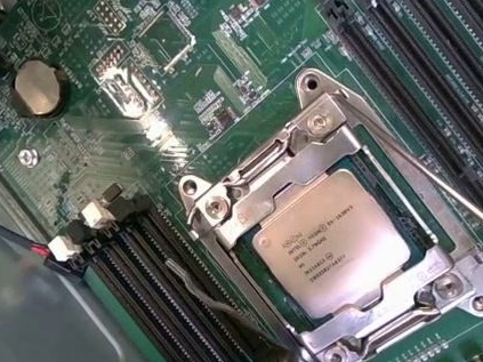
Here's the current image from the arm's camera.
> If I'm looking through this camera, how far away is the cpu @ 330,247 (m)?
Close to 0.154 meters.
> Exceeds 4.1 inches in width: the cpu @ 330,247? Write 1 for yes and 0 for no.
0
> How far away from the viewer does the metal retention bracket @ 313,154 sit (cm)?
Approximately 14.9 centimeters.
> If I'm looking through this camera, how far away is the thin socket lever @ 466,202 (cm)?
It's 14.4 centimeters away.
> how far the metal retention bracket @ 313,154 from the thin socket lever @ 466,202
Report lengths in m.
It comes to 0.051 meters.
